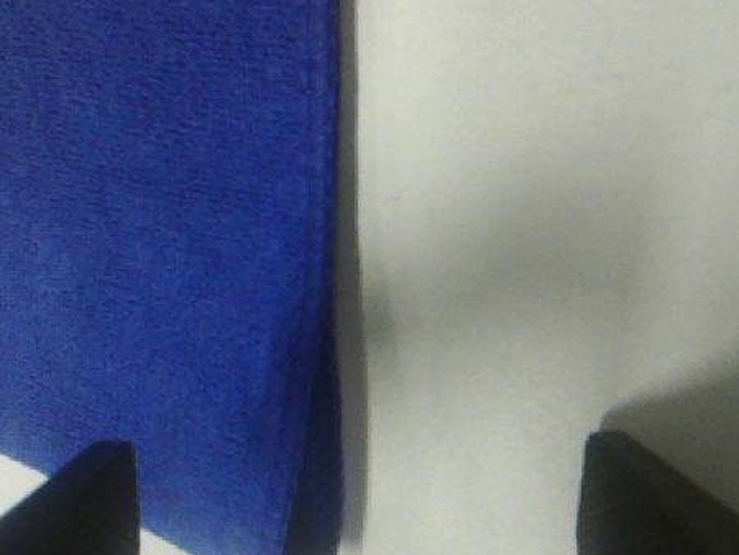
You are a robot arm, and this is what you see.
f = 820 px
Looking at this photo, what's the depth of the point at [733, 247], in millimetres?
About 104 mm

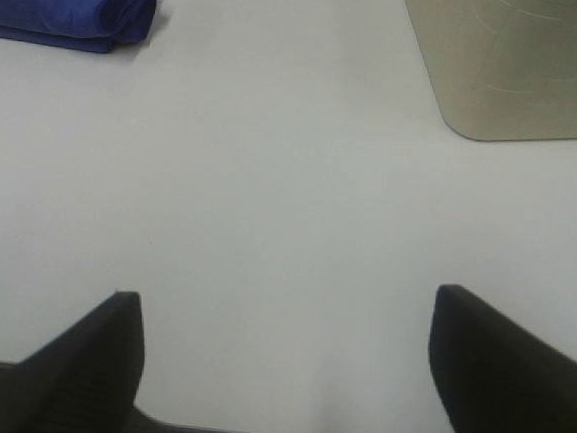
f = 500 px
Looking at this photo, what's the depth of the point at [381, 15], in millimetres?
About 509 mm

